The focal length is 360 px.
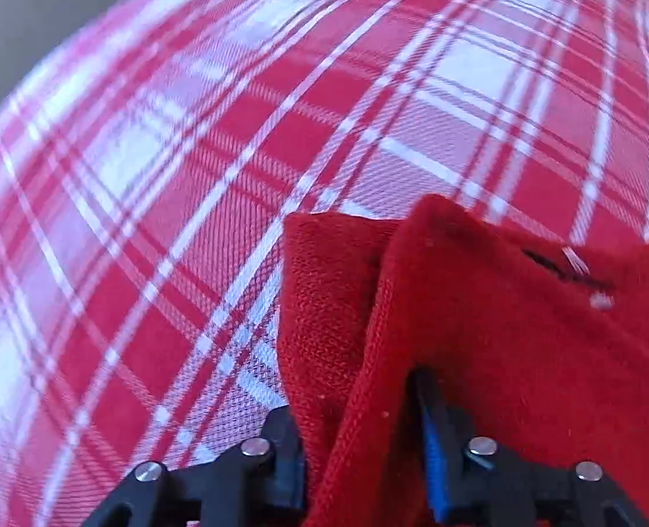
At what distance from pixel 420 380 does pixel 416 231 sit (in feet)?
0.176

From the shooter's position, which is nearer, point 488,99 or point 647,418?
point 647,418

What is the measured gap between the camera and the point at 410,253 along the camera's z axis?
0.122 metres

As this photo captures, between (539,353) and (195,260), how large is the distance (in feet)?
0.530

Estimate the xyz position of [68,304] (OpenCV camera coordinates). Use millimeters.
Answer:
(-156, 21, 177)

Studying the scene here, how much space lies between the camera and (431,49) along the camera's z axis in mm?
197

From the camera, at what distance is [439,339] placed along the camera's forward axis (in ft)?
0.400

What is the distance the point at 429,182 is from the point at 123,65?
300mm

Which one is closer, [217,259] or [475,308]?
[475,308]

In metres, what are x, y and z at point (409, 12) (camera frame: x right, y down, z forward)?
(0.058, -0.195, 0.222)

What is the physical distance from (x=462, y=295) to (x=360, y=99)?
125 millimetres

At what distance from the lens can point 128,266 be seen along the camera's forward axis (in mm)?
178

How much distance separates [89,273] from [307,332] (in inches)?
6.04

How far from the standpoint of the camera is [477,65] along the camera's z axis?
18.5 centimetres

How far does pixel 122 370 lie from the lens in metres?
0.156

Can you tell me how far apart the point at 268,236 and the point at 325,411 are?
0.312 ft

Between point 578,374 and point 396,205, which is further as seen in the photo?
point 396,205

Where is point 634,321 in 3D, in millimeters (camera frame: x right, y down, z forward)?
(143, 25, 120)

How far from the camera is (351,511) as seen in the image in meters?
0.076

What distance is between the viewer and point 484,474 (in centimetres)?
6.4

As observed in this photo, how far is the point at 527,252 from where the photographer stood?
0.449 ft
